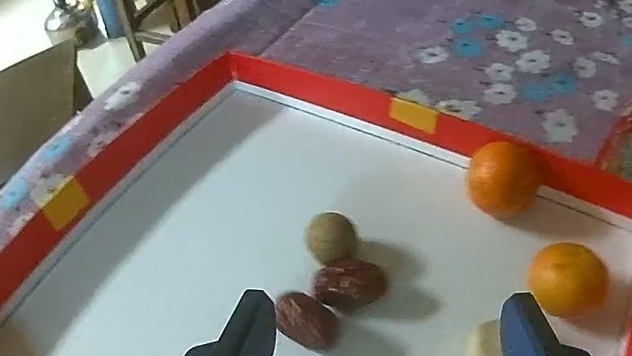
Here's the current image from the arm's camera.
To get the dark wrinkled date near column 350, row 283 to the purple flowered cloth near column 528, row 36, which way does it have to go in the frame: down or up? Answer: up
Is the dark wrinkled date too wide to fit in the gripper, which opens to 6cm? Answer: no
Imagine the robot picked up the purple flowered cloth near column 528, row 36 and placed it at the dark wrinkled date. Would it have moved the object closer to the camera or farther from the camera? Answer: closer
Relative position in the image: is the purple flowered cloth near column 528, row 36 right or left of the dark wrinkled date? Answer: right
